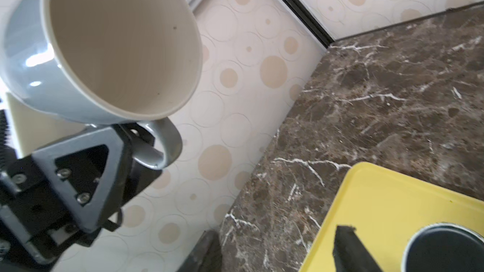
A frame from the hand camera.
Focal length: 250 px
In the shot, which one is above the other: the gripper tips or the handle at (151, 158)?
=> The handle at (151, 158).
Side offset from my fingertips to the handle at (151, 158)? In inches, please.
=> left 3.3
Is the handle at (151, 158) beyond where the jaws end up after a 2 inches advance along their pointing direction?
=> Yes.
